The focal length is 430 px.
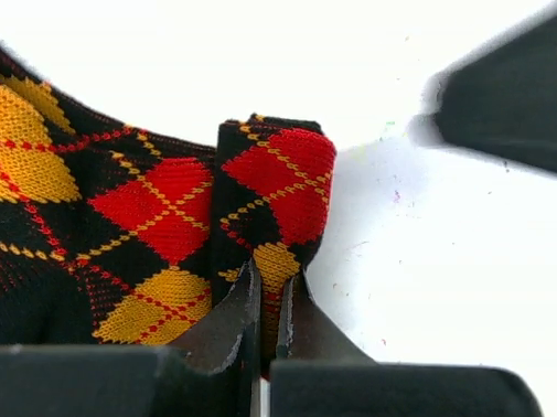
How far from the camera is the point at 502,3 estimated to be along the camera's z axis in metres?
0.202

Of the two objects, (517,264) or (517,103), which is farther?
(517,264)

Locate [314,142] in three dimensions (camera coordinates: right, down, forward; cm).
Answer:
(1.1, -1.9, 12.9)

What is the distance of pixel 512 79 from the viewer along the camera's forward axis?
7.4 centimetres

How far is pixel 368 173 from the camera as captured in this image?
18.4cm

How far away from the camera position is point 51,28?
14.6 cm

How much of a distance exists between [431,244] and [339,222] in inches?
1.93

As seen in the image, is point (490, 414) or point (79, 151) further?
point (79, 151)

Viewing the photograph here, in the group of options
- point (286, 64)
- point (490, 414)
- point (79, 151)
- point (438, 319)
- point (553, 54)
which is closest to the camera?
point (490, 414)

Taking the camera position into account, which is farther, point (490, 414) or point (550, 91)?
point (550, 91)

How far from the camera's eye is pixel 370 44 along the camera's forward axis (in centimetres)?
18.2

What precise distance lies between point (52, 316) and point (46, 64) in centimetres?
8.2

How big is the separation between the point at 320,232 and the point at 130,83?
85 millimetres

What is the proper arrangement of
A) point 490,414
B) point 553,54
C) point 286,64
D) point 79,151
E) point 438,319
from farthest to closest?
point 438,319 → point 286,64 → point 79,151 → point 553,54 → point 490,414

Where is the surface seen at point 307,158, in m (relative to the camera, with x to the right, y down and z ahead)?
(0.009, -0.015, 0.129)

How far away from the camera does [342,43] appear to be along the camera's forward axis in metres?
0.178

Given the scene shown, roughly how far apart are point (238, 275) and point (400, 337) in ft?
0.332

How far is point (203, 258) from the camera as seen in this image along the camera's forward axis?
0.484 ft

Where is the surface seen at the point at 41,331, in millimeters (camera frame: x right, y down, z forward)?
(-74, 38, 135)

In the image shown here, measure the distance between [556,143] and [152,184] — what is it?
0.377 feet

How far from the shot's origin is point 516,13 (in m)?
0.205

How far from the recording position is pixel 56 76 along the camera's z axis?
14.7cm
